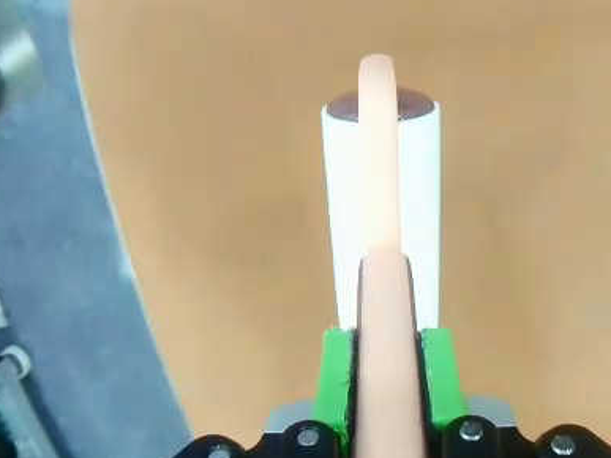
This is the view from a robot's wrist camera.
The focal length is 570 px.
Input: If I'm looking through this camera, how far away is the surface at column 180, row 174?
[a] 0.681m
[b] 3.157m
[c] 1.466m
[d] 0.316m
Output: d
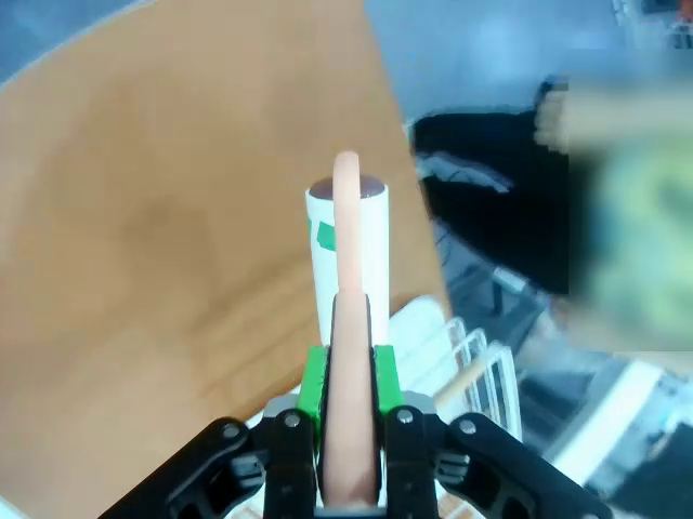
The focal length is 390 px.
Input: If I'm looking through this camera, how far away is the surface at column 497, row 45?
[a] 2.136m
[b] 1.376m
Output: b
